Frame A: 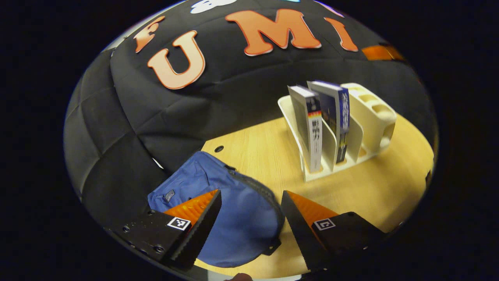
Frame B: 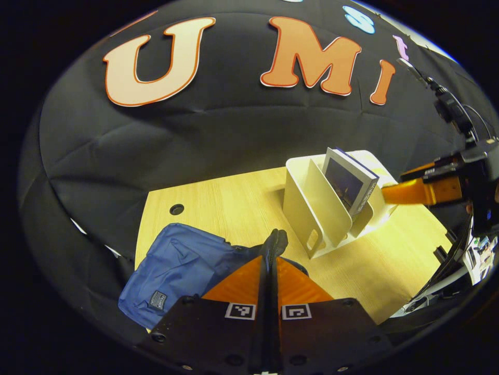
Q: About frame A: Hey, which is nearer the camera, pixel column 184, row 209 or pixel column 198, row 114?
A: It looks like pixel column 184, row 209 is nearer.
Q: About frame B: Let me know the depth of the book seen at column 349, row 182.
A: 348 mm, roughly.
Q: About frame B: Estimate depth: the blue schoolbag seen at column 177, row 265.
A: 270 mm.
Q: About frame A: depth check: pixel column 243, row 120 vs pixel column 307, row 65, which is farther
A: Pixel column 243, row 120 is further.
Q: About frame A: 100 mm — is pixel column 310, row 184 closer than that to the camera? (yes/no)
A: no
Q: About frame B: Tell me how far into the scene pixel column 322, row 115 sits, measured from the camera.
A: Close to 509 mm.
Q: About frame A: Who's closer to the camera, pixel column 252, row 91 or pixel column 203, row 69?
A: Going with pixel column 203, row 69.
